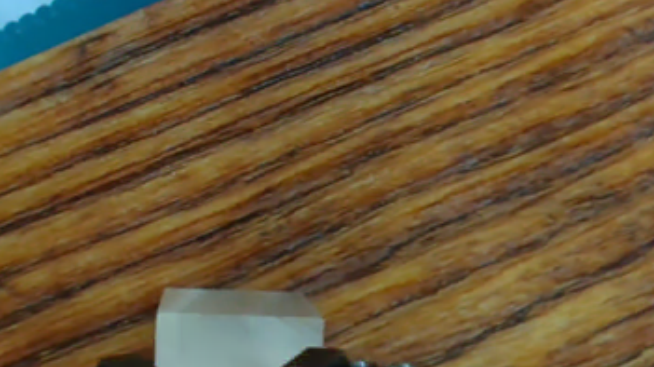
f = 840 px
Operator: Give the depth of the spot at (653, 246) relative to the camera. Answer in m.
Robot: 0.375 metres.
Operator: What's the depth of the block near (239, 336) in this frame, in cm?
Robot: 26.2 centimetres.
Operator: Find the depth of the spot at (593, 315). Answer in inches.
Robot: 14.6 inches.
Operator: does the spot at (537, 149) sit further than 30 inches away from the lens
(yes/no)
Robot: No.
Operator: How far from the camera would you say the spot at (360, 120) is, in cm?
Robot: 35.6 centimetres.
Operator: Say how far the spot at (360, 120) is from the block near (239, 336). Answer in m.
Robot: 0.127 metres.
